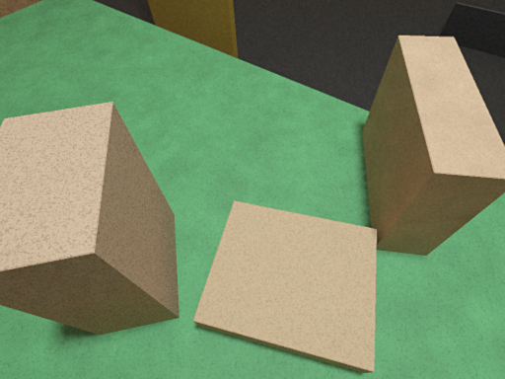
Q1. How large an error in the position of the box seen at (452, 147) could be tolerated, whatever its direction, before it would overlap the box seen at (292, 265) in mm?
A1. 5

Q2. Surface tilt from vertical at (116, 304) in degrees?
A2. 0

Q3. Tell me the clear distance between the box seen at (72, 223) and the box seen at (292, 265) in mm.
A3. 28

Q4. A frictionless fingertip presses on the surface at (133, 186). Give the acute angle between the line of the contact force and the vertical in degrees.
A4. 90

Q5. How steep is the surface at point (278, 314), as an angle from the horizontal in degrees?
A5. 0

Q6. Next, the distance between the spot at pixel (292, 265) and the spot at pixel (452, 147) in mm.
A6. 210

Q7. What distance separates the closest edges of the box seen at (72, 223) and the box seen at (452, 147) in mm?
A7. 273

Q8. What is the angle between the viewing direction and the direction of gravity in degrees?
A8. 34

